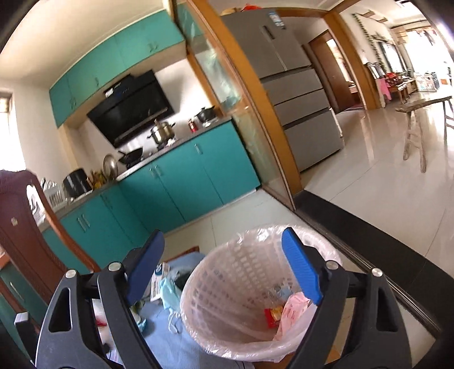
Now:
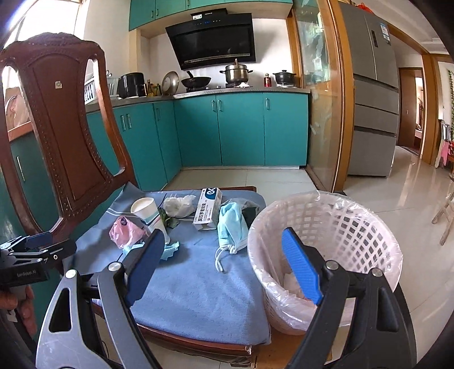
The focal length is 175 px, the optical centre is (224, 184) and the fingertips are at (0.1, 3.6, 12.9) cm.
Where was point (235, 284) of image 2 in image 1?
[187, 340]
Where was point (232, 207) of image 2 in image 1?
[164, 283]
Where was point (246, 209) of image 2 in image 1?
[179, 278]
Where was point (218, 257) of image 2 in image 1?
[170, 323]
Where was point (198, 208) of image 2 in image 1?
[152, 287]
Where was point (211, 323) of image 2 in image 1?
out of view
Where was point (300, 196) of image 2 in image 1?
[222, 246]
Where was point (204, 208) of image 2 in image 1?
[155, 285]
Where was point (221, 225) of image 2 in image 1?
[162, 299]
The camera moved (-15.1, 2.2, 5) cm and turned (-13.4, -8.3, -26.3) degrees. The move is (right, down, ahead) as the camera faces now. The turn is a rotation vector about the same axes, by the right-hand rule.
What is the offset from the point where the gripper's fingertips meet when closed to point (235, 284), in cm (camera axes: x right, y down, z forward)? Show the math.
Same point in image 1: (187, 340)
Lens distortion: too large to triangulate
Depth ≈ 23.1 cm
Right of the camera ≈ 1.5 cm
Down from the camera ≈ 15.0 cm
From the fingertips = (right, down, depth) − fingertips = (1.5, 15.0, 23.1) − (0.1, 3.6, 12.9) = (1.4, 11.4, 10.2) cm
Would closing now pinch that exact spot? no
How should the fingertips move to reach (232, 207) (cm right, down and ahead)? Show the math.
Same point in image 1: (164, 283)
Lens distortion: too large to triangulate
Depth ≈ 30.5 cm
Right of the camera = (x − centre x) × depth / focal length = (232 − 224) × 30.5 / 175 = 1.4 cm
Down from the camera = (y − centre y) × depth / focal length = (207 − 184) × 30.5 / 175 = 4.0 cm
From the fingertips = (right, down, depth) − fingertips = (1.4, 4.0, 30.5) − (0.1, 3.6, 12.9) = (1.3, 0.4, 17.6) cm
Would closing now pinch that exact spot? no
